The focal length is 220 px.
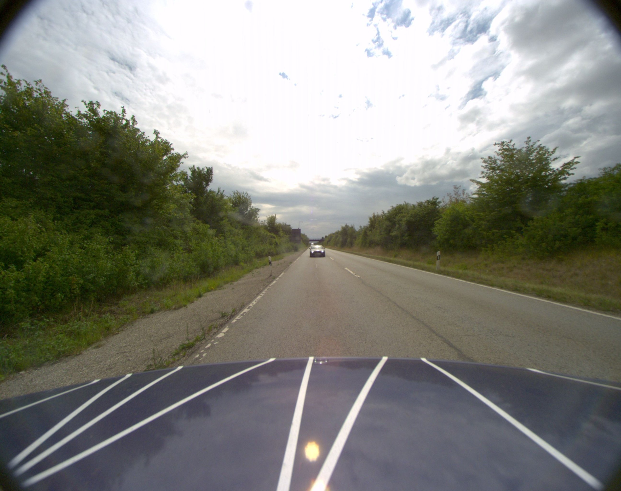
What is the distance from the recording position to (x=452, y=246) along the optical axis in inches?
648

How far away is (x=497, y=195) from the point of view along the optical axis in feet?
44.3

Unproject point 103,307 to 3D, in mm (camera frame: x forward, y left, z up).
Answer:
(5722, 5465, -1567)

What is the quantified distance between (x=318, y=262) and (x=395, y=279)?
9836 millimetres

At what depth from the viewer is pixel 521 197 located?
473 inches

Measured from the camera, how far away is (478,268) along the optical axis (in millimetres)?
12242

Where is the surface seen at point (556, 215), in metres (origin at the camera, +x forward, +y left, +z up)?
(10.04, -11.26, 1.48)

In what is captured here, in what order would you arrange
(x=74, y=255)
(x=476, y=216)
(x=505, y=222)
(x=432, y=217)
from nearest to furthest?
(x=74, y=255), (x=505, y=222), (x=476, y=216), (x=432, y=217)

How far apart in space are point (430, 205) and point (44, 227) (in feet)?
82.5

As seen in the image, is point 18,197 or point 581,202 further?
point 581,202

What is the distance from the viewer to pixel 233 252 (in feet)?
49.5

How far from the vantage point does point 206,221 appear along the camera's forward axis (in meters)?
17.0

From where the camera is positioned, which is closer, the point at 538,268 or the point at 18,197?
the point at 18,197

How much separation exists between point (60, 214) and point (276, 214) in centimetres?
4665

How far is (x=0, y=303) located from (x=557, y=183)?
68.3 feet

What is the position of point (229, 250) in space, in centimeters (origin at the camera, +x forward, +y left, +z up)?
(1491, 564, -19)

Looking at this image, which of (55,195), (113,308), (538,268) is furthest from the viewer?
(538,268)

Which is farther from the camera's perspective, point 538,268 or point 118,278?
point 538,268

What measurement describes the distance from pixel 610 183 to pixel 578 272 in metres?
5.77

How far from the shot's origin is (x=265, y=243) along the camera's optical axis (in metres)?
29.0

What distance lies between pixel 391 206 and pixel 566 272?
79.6 ft

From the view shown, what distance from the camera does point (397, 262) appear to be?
699 inches

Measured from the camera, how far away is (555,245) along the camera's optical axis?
383 inches
